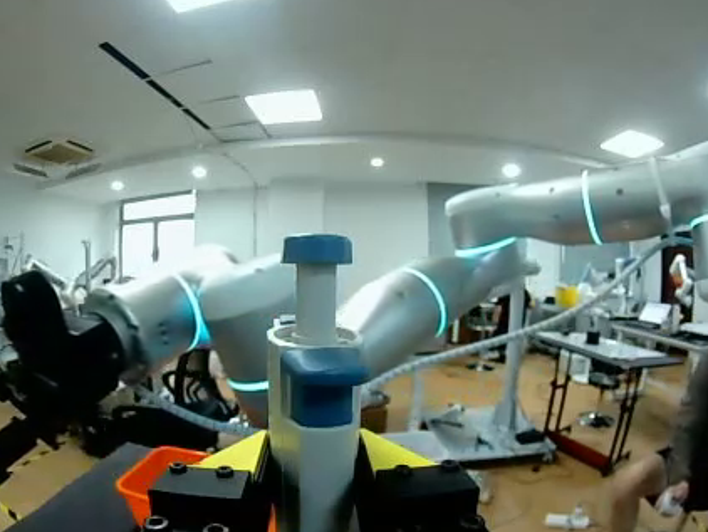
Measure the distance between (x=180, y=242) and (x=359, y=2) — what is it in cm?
482.4

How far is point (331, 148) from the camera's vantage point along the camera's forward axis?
155.19 inches

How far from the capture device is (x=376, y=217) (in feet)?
17.44

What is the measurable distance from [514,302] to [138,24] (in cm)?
291.0

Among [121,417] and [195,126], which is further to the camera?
[195,126]

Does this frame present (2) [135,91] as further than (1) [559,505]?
Yes

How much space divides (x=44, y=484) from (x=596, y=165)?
239.49 inches

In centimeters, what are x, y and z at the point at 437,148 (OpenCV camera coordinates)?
(97.9, -136.5, 391.2)

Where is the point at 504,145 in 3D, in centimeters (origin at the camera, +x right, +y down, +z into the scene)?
(177.3, -142.9, 375.3)

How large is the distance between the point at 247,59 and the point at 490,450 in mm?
3022

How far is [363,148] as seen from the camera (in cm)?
394.7

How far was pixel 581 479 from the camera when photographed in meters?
1.51

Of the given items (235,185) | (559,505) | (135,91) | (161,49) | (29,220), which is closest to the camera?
(559,505)

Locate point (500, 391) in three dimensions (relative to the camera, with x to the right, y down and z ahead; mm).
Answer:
(1524, 1230, 3250)

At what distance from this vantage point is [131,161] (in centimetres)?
361.8

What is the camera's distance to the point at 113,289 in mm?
258

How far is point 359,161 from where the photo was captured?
4.45 m

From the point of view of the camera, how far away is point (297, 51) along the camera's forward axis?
2110mm

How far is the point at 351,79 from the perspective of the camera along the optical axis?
2.58 m

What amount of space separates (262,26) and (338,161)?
272.1 centimetres

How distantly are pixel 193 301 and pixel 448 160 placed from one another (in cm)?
447.0

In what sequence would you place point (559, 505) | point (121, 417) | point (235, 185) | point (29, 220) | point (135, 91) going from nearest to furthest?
1. point (121, 417)
2. point (559, 505)
3. point (135, 91)
4. point (29, 220)
5. point (235, 185)
